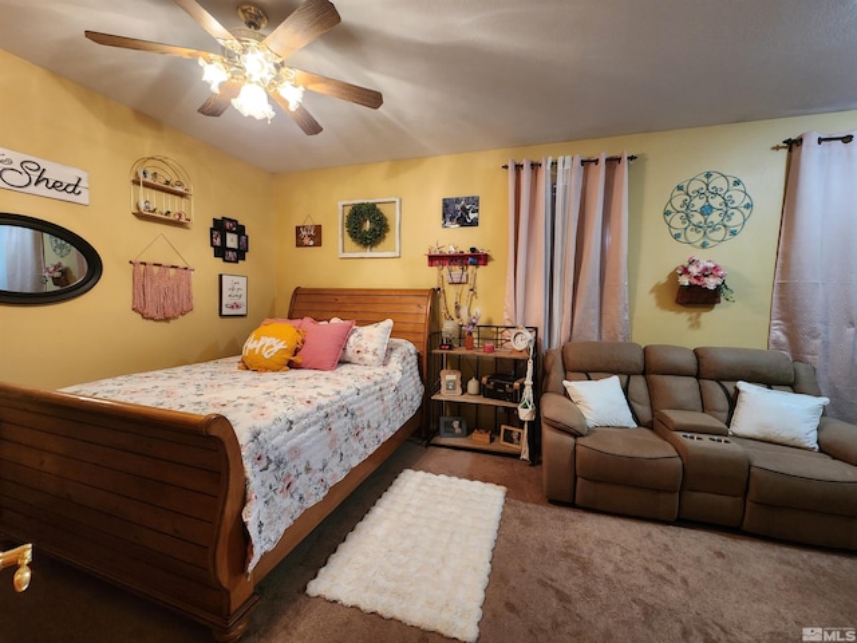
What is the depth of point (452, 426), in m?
3.057
